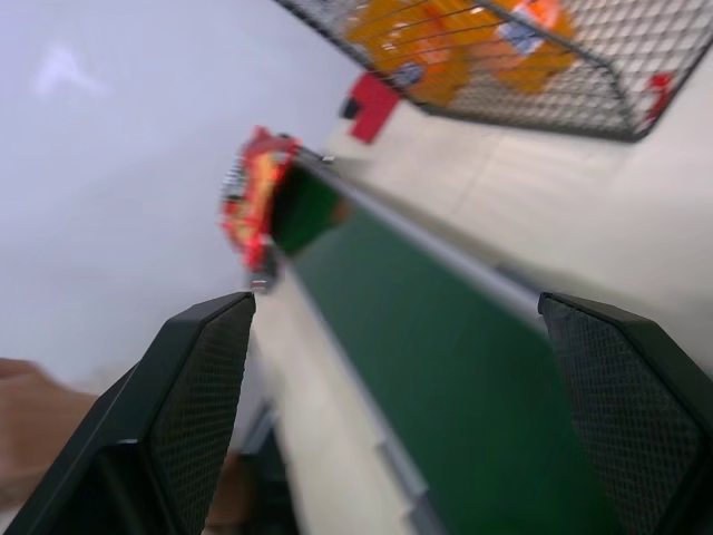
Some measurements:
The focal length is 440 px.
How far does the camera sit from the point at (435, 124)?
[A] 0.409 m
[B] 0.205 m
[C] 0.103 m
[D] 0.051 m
A
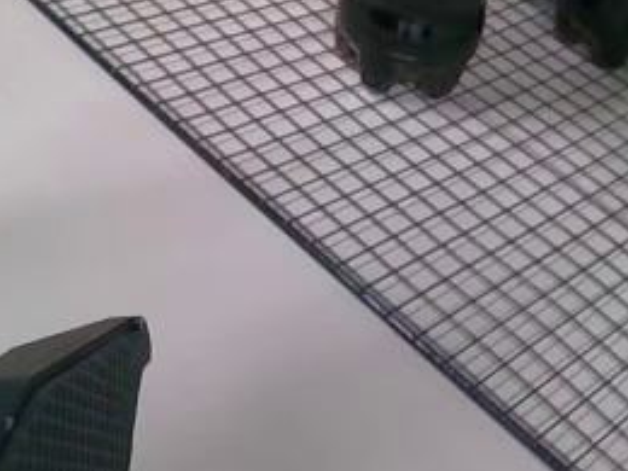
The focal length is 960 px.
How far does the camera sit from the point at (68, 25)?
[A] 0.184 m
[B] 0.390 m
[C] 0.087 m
B
